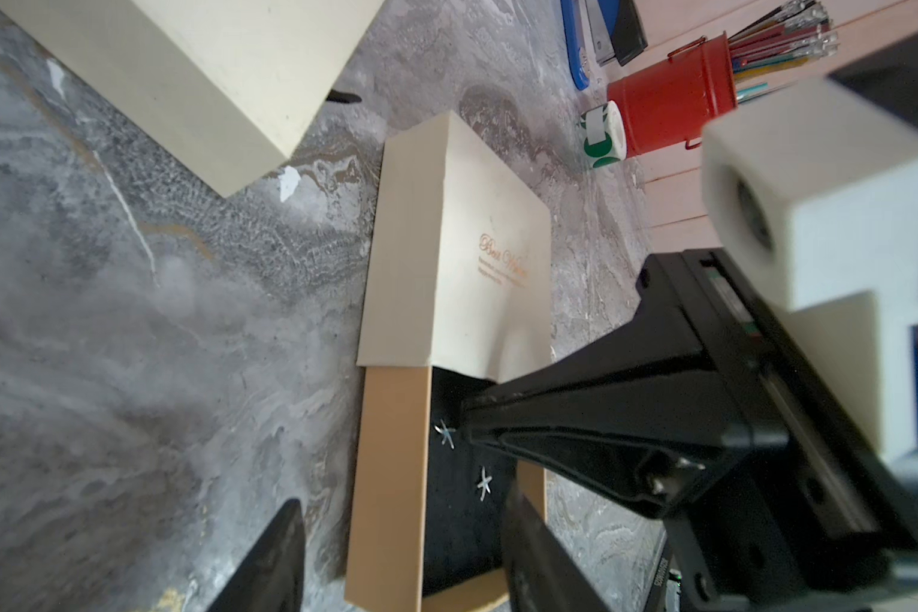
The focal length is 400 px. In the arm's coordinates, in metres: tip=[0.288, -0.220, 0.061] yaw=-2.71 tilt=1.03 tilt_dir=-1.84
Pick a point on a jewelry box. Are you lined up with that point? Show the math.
Jewelry box: at (455, 262)
Spot straight below the gripper: (296, 481)
Error right in the image ≈ 0.034 m
Error up in the image ≈ 0.065 m
Image right, in the arm's axes = (cos(yaw), sin(yaw)) = (cos(-2.71), sin(-2.71)) = (-0.908, -0.418)
Image up, in the arm's axes = (-sin(yaw), cos(yaw)) = (0.418, -0.908)
Move = error right × image right + error up × image up = 0.034 × (-0.908, -0.418) + 0.065 × (0.418, -0.908) = (-0.004, -0.073) m
Target = tip + move = (0.288, -0.220) + (-0.004, -0.073) = (0.284, -0.293) m
Length of the move = √((-0.004)² + (-0.073)²) = 0.073 m
Lined up (within 0.02 m)? 0.073 ≥ 0.02, so no
